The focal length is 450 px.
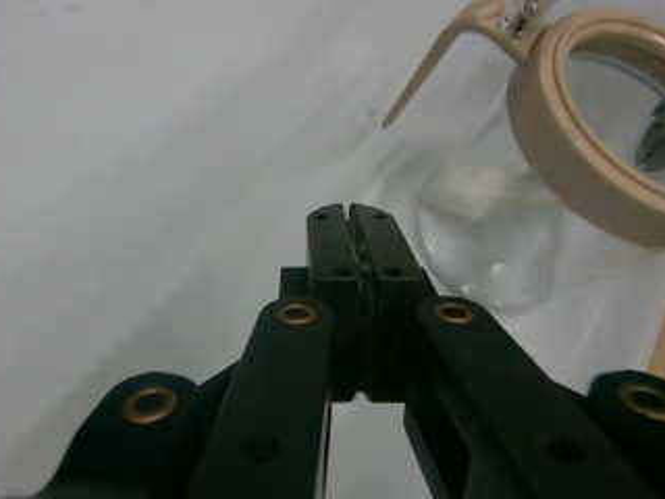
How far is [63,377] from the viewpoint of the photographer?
0.494ft

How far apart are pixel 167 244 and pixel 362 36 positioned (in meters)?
0.166

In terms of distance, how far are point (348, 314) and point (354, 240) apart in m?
0.030

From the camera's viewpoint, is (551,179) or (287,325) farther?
(551,179)

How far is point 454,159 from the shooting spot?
239 mm

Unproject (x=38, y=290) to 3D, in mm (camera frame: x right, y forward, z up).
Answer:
(-108, 160, -15)

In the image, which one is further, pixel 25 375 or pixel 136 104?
pixel 136 104

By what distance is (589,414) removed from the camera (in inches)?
2.45

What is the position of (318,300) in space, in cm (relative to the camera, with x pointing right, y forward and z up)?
(-0.3, 8.5, -1.0)

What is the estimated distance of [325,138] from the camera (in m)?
0.222

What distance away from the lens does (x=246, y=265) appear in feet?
0.608

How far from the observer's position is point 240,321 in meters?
0.175

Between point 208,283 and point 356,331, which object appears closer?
point 356,331

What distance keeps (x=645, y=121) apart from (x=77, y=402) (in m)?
0.345

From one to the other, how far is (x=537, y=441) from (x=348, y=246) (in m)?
0.054

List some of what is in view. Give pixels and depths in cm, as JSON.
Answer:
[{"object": "jar", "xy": [497, 250], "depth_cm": 22.1}]

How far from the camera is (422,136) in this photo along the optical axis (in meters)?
0.239

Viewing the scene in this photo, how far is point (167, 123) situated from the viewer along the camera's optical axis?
0.663 ft
